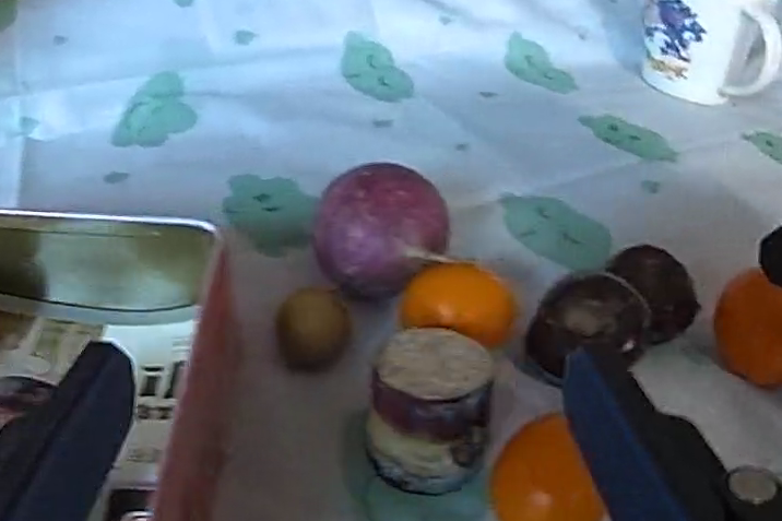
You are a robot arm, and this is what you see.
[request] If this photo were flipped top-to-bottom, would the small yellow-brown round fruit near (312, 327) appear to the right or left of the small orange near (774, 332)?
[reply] left
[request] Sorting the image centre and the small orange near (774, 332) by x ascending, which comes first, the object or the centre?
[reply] the centre
